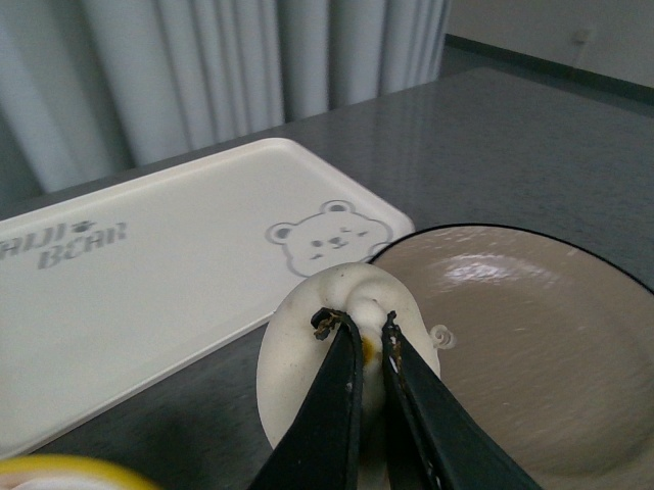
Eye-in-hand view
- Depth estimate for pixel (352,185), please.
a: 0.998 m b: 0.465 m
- b: 0.465 m
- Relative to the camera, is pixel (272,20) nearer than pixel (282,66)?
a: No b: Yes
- b: Yes
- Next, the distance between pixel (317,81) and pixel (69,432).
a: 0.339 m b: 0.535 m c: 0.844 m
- b: 0.535 m
